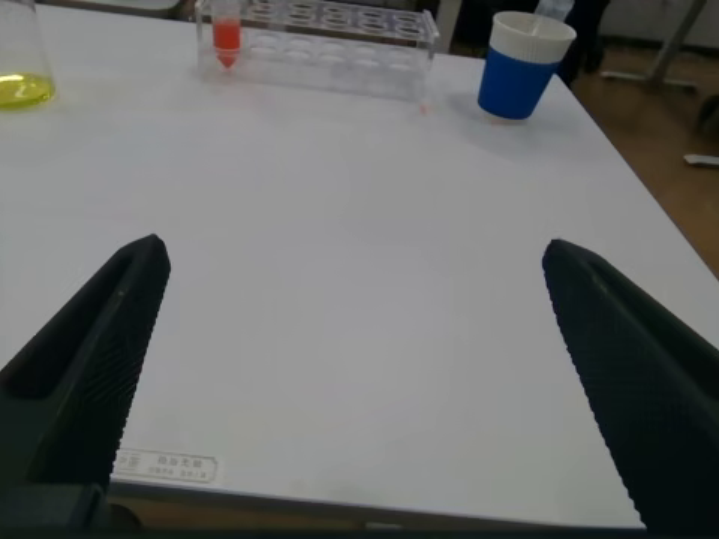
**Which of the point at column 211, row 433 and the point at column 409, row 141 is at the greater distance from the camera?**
point at column 409, row 141

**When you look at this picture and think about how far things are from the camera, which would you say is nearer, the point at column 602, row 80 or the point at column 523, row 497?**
point at column 523, row 497

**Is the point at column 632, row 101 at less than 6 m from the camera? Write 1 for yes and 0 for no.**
1

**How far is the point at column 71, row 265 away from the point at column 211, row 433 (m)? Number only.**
0.149

